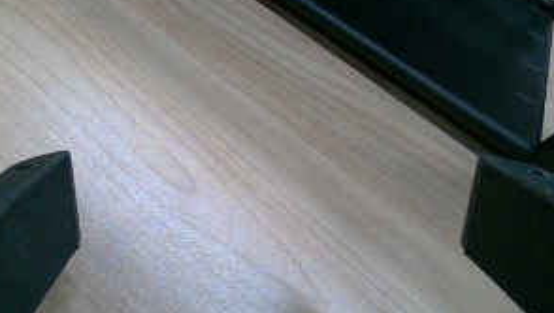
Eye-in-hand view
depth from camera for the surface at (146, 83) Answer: roughly 14.0 centimeters
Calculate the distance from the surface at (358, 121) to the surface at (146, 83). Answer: roughly 8.7 centimeters
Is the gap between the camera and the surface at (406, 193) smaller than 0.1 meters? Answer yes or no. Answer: no
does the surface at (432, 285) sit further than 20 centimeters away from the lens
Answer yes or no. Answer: no
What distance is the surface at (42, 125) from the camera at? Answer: roughly 11.5 centimeters
